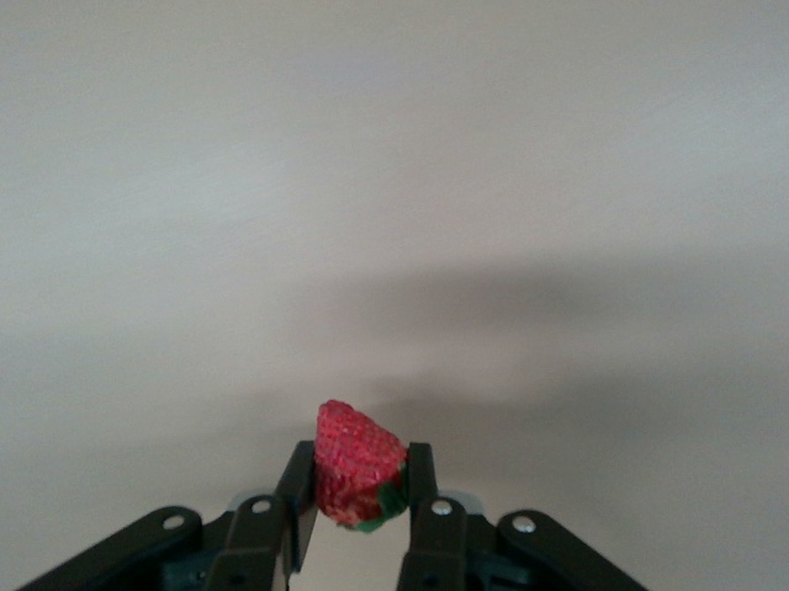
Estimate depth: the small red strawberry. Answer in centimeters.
13.8 centimetres
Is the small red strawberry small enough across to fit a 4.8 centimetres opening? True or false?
True
